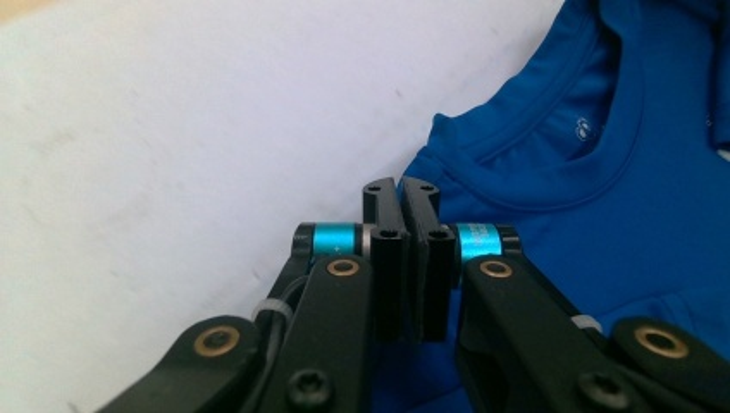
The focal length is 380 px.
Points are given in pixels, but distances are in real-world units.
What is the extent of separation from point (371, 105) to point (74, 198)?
0.13 metres

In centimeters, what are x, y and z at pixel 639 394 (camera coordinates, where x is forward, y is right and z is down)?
(4.6, 3.4, 2.4)

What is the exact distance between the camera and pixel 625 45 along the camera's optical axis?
7.10 inches

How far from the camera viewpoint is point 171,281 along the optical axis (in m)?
0.13

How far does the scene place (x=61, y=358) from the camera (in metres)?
0.12

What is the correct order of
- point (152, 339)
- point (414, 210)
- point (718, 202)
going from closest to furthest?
point (414, 210)
point (152, 339)
point (718, 202)

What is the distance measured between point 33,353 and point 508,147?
0.19 metres

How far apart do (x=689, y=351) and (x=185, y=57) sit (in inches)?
8.59

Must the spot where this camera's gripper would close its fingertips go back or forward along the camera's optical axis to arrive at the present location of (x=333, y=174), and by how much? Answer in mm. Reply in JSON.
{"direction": "forward", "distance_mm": 48}

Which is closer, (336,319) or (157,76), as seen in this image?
(336,319)

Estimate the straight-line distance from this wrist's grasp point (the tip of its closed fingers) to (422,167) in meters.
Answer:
0.04

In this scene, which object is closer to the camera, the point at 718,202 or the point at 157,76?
the point at 718,202

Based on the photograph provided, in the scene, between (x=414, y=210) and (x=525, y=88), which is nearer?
(x=414, y=210)

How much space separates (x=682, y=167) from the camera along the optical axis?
16.1 centimetres

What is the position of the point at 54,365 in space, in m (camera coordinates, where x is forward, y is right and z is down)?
(0.120, -0.100, 0.051)

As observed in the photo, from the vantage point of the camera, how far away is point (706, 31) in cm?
19.7

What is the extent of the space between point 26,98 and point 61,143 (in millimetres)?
35

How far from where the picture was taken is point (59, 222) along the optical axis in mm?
143

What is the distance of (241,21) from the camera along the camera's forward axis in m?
0.21

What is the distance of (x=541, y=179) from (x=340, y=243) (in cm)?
9.6

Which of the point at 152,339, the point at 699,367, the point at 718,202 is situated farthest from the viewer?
the point at 718,202

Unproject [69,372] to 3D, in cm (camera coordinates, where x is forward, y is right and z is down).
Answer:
(11.9, -9.5, 5.3)

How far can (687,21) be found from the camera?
19.8cm

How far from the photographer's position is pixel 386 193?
4.20 inches

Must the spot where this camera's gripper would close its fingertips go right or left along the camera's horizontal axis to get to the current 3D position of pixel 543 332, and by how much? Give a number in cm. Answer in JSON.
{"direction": "right", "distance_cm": 1.8}

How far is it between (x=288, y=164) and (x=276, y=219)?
0.088ft

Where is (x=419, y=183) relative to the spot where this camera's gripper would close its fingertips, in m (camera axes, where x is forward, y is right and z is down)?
(0.001, 0.006, -0.009)
